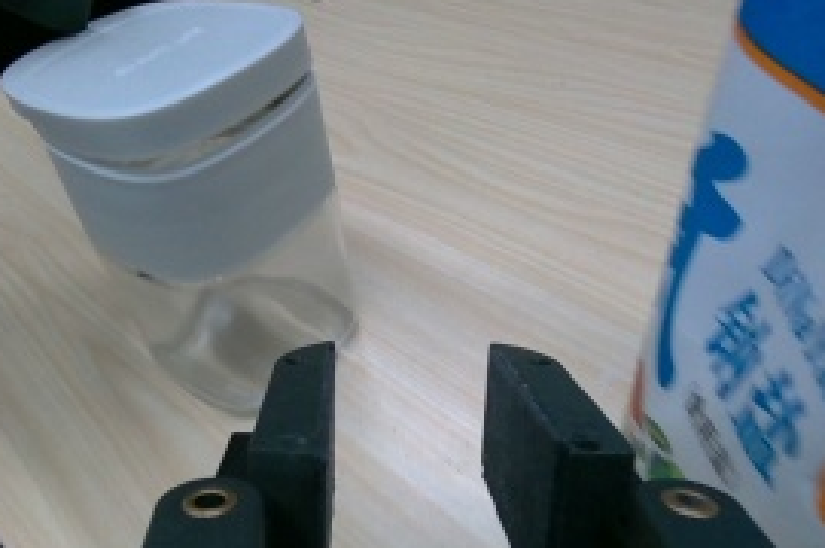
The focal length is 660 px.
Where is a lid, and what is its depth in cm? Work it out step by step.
Position in the image: (138, 86)
Opposite edges: (33, 121), (299, 25)
Size in the image = √((299 - 33)² + (121 - 25)²) = 283 px
Actual size ≈ 7.7 cm
Distance from the camera = focal length · actual size / size in the image = 660 · 7.7 / 283 = 18.0 cm
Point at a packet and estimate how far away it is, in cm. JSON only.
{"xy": [814, 403], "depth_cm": 9.0}
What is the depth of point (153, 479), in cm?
23.1
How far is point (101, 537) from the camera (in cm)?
21.8
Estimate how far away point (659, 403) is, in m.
0.128
